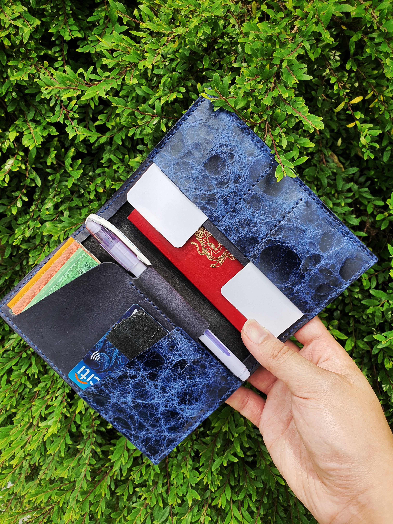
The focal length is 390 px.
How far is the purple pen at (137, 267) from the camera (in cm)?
26.3
